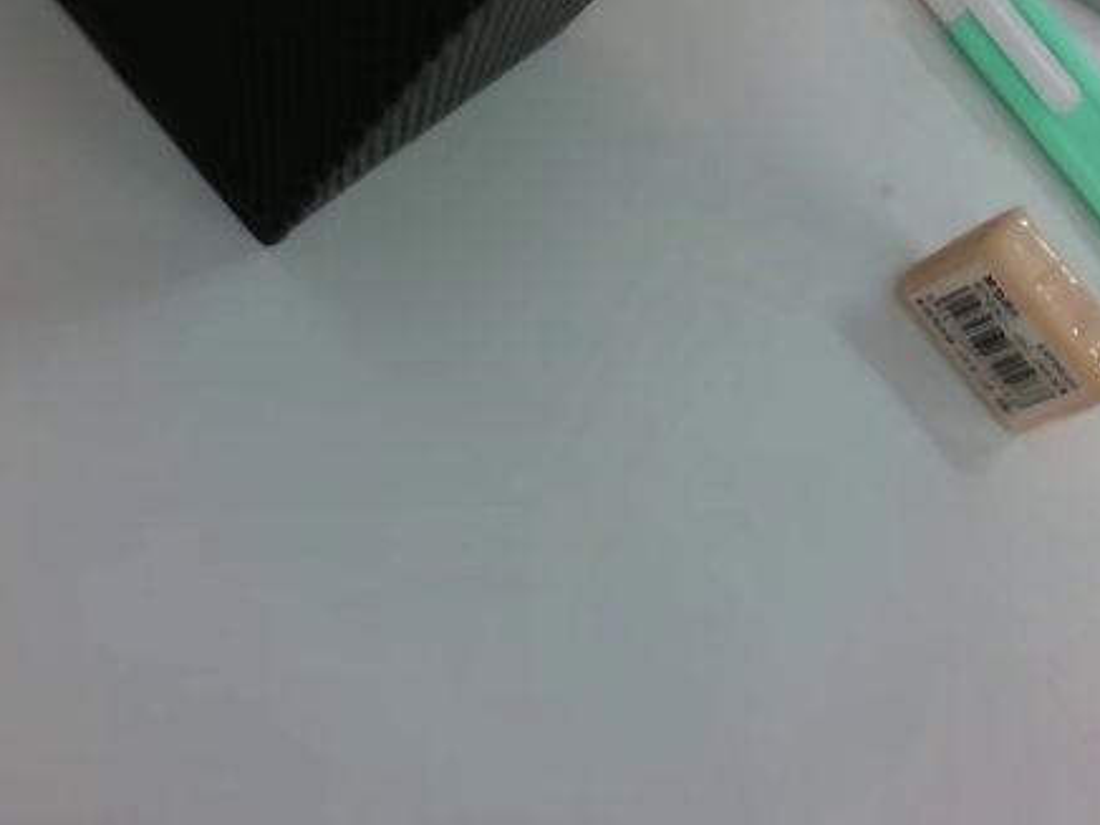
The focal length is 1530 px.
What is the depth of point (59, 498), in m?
0.194
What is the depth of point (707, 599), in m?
0.223
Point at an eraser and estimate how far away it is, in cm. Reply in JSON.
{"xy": [1018, 319], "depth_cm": 24.4}
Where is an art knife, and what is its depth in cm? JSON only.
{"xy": [1063, 104], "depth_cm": 27.8}
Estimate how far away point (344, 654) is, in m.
0.200
